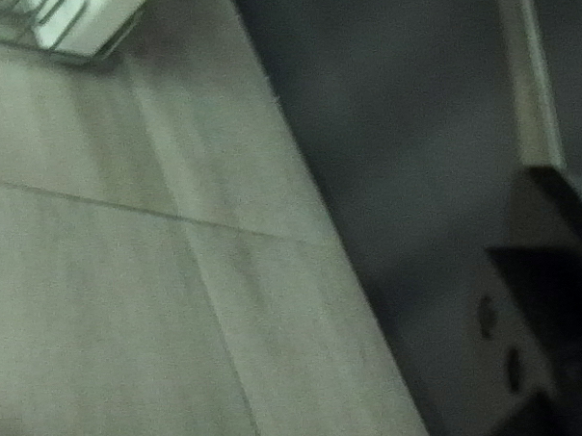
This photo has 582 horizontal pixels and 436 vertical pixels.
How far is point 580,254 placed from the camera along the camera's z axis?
0.139 metres

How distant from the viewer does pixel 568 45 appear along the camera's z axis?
703mm

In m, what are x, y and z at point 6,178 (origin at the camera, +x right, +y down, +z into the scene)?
(-0.145, -0.020, 0.517)

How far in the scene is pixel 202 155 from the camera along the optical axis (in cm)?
66.6

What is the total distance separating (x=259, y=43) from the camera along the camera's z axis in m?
0.848

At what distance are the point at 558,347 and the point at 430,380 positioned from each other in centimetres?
63.4

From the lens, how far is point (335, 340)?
0.647 meters

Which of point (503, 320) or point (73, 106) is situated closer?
point (503, 320)

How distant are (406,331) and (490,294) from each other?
618 mm

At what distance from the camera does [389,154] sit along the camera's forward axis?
0.776 metres

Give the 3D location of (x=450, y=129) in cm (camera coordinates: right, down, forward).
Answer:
(11.0, -6.2, 75.0)

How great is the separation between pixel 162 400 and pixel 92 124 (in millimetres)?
180

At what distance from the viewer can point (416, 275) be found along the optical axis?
75.9cm

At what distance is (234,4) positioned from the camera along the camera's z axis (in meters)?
0.865

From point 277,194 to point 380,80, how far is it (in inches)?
5.47

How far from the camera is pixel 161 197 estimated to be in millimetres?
603

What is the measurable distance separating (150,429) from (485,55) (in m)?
0.382

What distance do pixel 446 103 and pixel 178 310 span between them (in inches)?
11.46

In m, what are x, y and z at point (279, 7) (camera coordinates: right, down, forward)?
(-0.010, -0.168, 0.837)
